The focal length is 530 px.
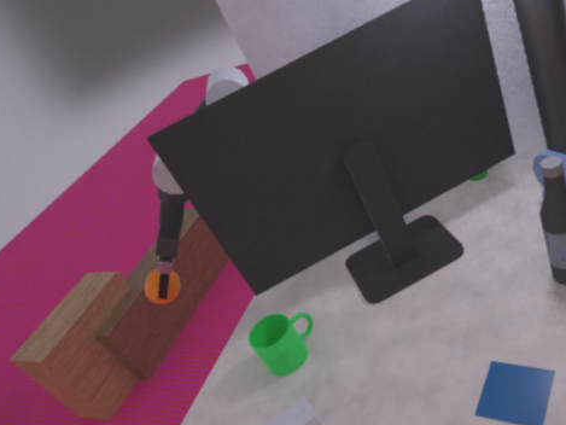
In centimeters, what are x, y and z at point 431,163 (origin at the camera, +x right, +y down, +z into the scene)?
(28.0, -9.3, 96.9)

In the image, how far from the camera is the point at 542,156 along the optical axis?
2.937ft

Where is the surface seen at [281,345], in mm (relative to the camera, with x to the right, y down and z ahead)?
(0, 233, 922)

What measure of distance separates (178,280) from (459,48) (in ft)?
2.514

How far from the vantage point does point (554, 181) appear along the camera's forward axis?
725 millimetres

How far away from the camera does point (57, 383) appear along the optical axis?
233.4cm

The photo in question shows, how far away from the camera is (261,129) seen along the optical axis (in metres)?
0.874

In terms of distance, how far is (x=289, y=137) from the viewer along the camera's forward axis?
2.918 feet

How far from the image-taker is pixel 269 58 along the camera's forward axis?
4.074 feet

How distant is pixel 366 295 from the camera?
1011 millimetres

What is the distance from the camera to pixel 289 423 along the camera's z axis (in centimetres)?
83.7

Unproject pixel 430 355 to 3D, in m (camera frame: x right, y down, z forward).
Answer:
(0.244, 0.237, 0.842)

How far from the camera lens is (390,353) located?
0.885 metres
